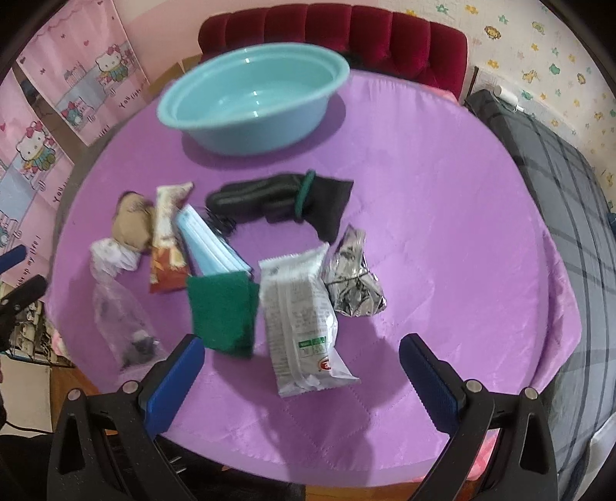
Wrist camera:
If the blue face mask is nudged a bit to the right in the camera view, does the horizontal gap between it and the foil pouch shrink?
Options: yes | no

yes

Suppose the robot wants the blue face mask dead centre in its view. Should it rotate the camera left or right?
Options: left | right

left

